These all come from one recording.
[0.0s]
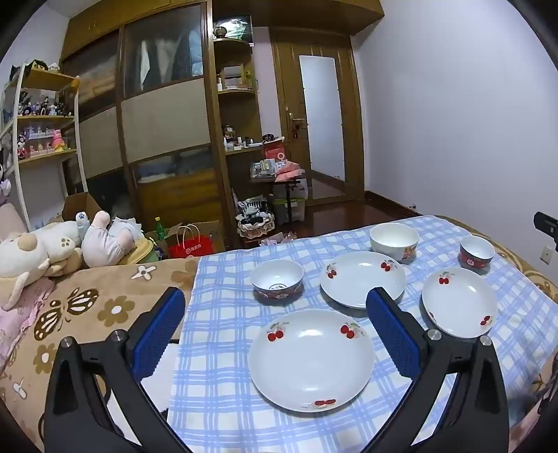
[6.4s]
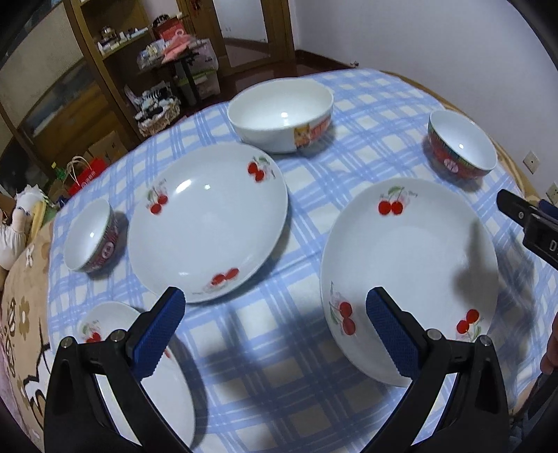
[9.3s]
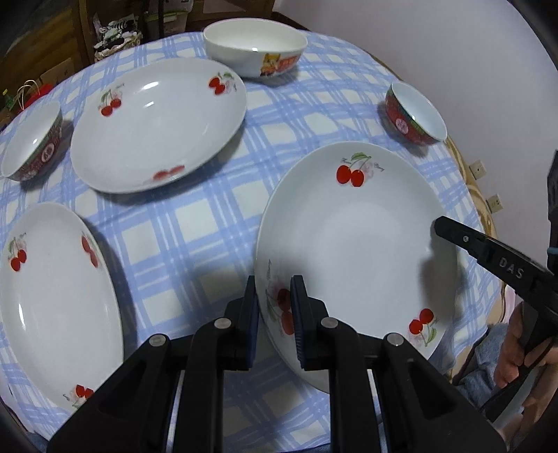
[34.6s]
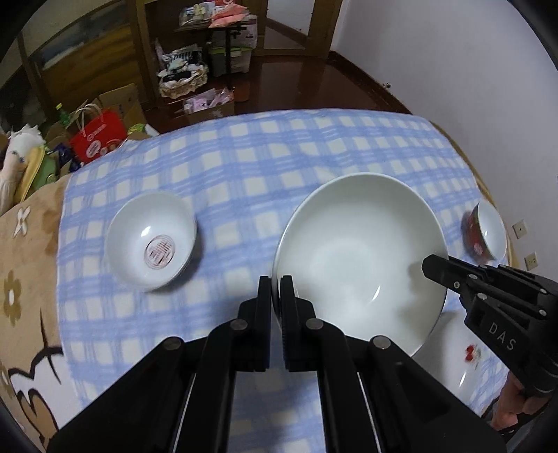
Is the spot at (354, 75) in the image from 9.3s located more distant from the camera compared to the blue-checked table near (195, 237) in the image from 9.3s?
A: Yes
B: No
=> A
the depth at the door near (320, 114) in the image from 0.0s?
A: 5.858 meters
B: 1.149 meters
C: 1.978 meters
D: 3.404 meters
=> C
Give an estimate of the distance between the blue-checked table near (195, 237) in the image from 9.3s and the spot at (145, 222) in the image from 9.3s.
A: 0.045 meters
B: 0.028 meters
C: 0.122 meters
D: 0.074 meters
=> A
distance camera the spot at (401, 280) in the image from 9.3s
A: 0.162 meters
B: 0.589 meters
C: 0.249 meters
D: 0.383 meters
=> A
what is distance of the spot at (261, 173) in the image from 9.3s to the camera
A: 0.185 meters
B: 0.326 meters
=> A
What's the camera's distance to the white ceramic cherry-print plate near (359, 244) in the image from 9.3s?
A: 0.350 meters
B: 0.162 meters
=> B
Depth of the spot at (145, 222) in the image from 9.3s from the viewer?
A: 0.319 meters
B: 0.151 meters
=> B
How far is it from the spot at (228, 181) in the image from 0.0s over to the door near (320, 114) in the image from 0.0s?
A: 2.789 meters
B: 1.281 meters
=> B
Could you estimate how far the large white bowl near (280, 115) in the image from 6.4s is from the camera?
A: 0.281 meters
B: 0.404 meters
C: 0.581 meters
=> A
